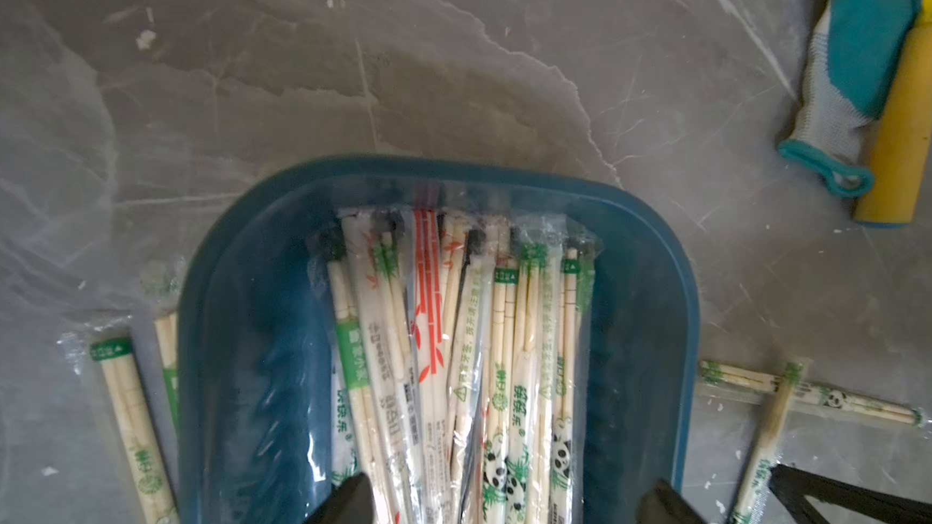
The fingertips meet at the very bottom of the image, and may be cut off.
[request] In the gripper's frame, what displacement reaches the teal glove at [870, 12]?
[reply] You'd move 20.3 cm to the right, 12.9 cm up and 17.8 cm forward.
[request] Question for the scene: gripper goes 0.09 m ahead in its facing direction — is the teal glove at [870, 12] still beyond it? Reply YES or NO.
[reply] YES
